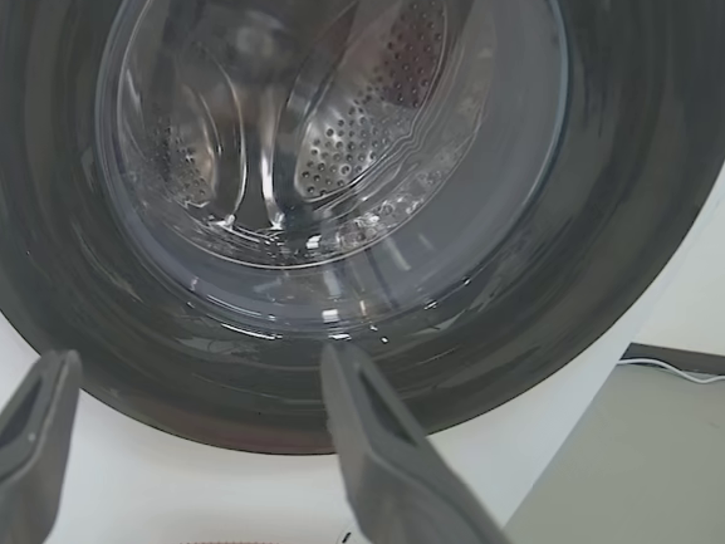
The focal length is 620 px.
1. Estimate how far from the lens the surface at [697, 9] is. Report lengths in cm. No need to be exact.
38 centimetres
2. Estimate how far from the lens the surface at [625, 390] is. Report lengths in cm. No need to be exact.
116 centimetres
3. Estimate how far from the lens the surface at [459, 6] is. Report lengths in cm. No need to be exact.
38 centimetres
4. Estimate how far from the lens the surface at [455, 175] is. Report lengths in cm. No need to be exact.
45 centimetres
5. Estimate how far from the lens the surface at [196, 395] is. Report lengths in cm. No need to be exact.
44 centimetres
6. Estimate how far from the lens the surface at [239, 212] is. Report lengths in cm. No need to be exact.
43 centimetres
